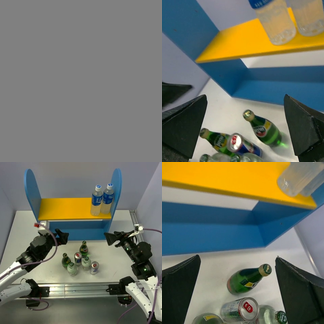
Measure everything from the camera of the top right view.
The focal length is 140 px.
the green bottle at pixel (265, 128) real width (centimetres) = 5.6
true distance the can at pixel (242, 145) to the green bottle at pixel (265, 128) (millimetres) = 79
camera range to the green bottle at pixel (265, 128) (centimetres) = 37.7
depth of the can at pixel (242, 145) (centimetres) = 36.9
